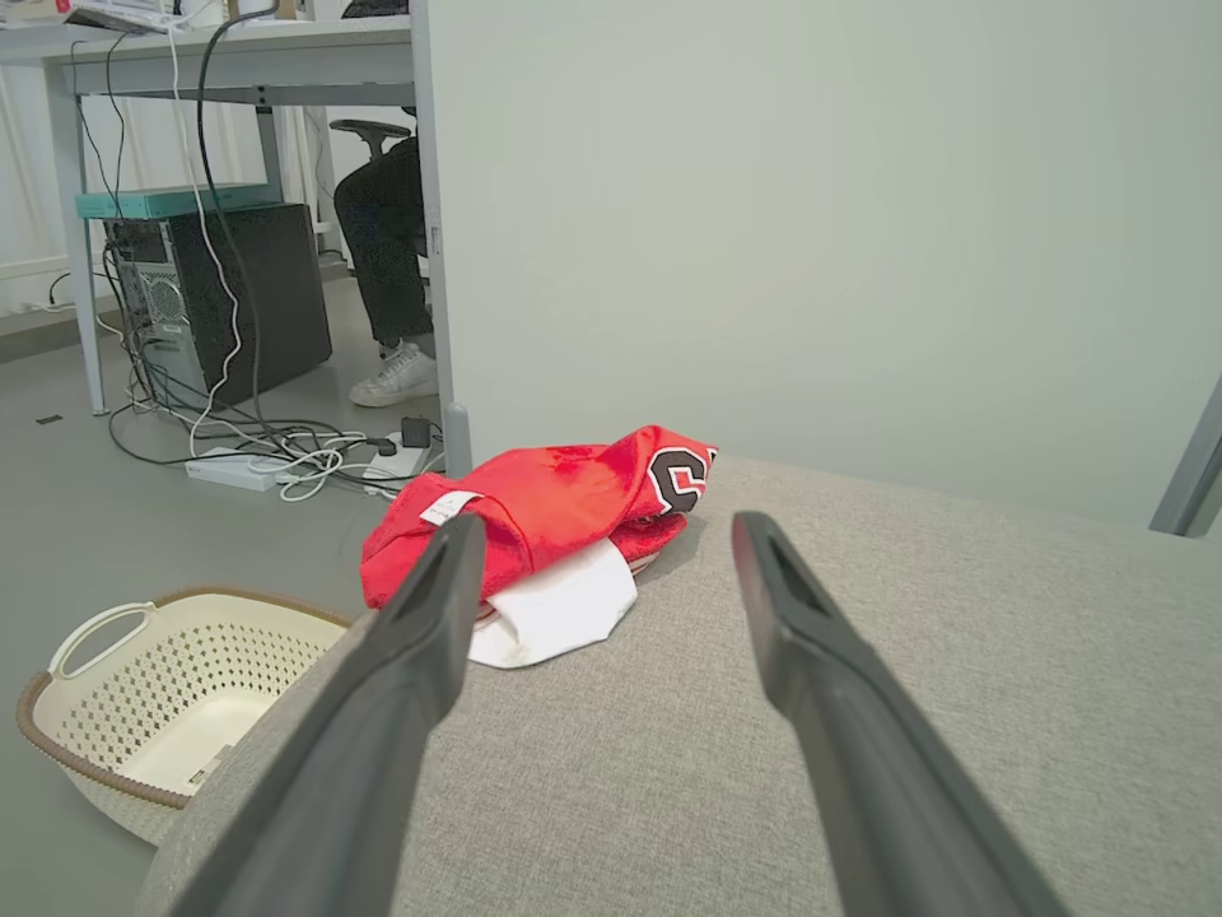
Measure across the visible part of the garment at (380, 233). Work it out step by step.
True size ≈ 44.2 cm
Edge pixels: (375, 160), (390, 345)
Apparent size = sqrt((390 - 375)^2 + (345 - 160)^2) = 186 px
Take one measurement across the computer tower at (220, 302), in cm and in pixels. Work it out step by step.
True size ≈ 51.3 cm
Edge pixels: (124, 319), (322, 286)
Apparent size = sqrt((322 - 124)^2 + (319 - 286)^2) = 201 px
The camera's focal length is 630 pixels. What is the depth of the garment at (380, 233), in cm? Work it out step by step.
Depth = focal length * true size / apparent size = 630 * 44.2 / 186 = 149.7 cm
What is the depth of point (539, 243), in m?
0.849
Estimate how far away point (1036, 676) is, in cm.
31.5
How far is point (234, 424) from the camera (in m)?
1.502
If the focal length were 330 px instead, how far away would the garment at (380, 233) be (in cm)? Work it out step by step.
Depth = focal length * true size / apparent size = 330 * 44.2 / 186 = 78.4 cm
